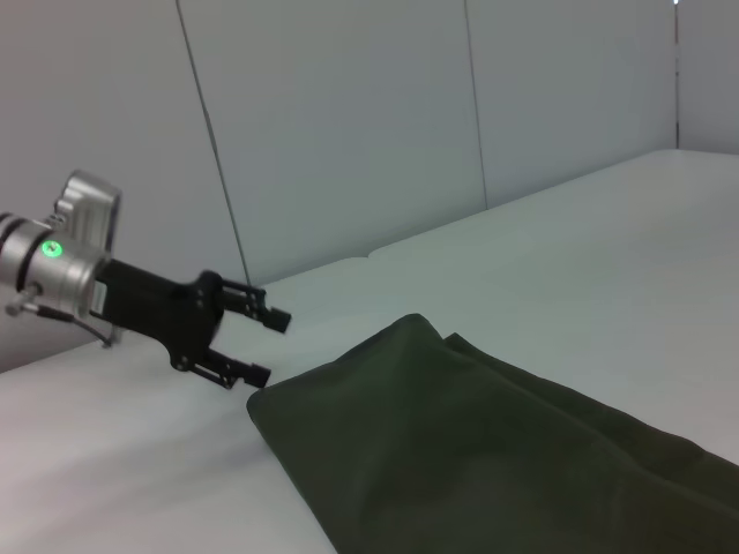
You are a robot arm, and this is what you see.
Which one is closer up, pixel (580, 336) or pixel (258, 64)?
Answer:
pixel (580, 336)
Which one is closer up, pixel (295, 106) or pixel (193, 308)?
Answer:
pixel (193, 308)
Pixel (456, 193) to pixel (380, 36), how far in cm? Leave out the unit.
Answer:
25.2
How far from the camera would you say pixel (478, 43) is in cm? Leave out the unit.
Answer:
97.1
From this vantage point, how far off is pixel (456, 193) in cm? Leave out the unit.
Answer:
103.1
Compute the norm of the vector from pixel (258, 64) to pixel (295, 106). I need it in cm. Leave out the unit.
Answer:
6.9
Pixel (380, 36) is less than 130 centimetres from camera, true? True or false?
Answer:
True.
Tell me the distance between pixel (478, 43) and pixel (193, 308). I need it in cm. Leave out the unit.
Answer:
63.1
